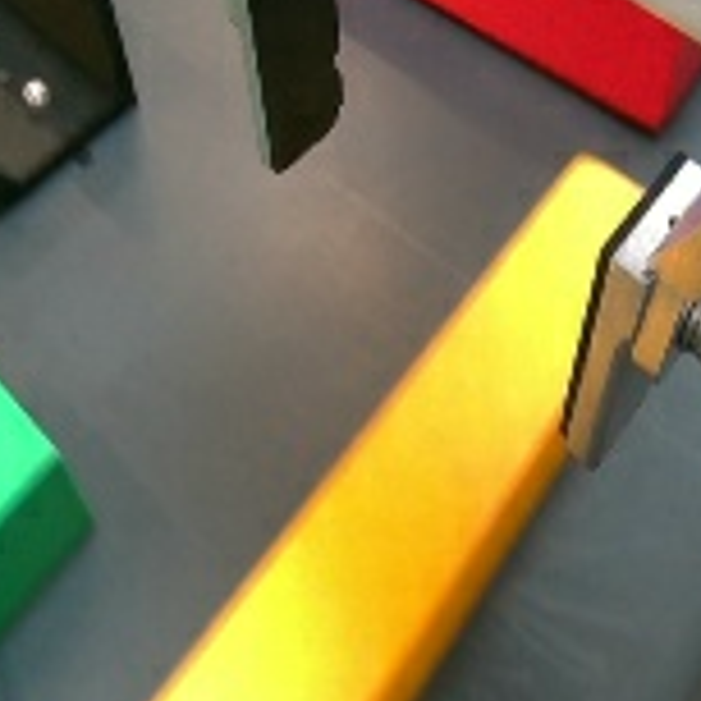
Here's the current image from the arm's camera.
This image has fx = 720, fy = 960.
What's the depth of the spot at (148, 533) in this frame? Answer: 221 mm.
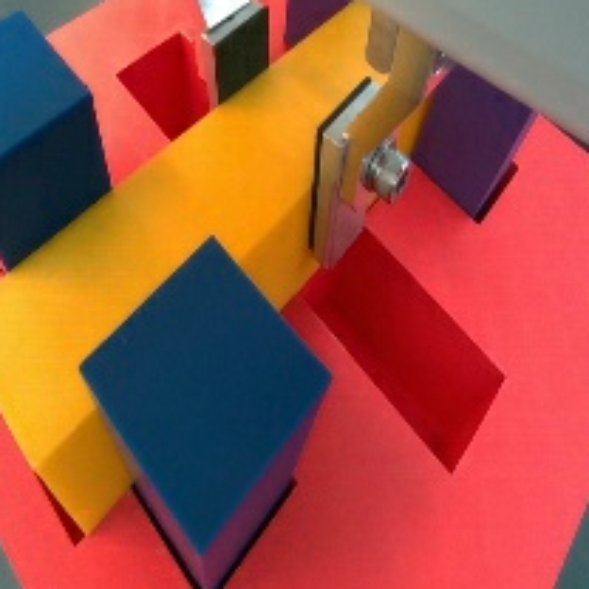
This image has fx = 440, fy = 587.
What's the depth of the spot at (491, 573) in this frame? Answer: 124 mm.
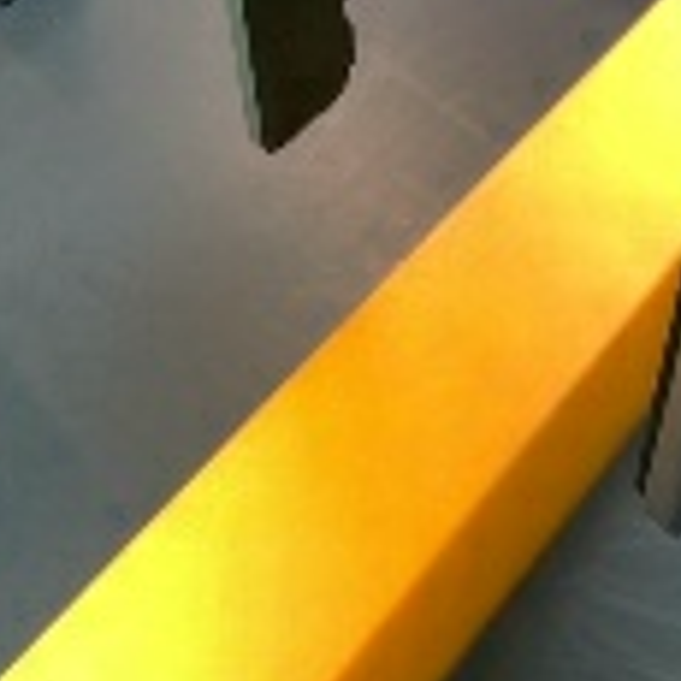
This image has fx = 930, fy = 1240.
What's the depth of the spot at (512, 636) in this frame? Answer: 173 mm.
